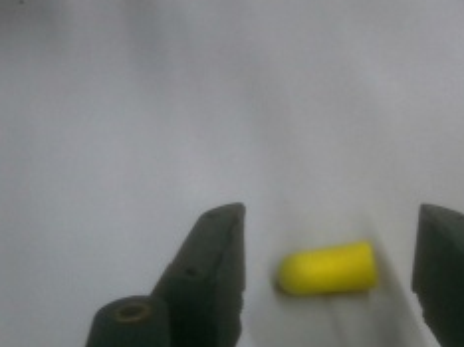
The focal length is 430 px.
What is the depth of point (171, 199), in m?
0.128
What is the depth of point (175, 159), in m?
0.133
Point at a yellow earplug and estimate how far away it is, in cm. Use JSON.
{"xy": [330, 270], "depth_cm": 11.0}
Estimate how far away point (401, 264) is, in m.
0.120
